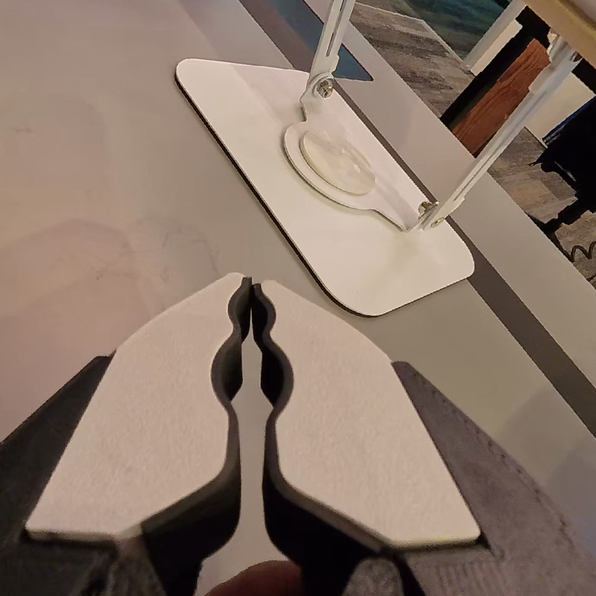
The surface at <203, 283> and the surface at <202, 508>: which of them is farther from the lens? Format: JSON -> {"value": "surface at <203, 283>"}
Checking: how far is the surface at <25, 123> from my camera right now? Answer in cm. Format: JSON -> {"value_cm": 22.8}
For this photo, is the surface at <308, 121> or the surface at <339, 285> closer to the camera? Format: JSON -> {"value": "surface at <339, 285>"}
